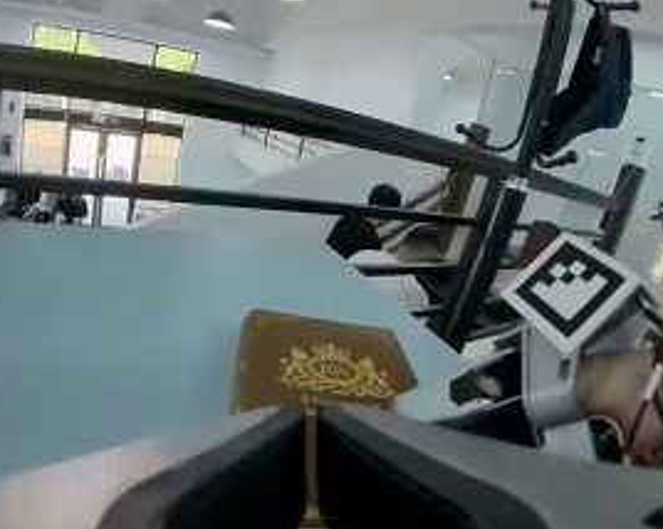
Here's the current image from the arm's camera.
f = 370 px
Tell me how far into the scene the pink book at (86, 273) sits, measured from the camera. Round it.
not in frame
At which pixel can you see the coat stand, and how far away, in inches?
(557, 55), 22 in
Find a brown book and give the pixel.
(320, 374)
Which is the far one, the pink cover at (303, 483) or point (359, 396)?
not visible
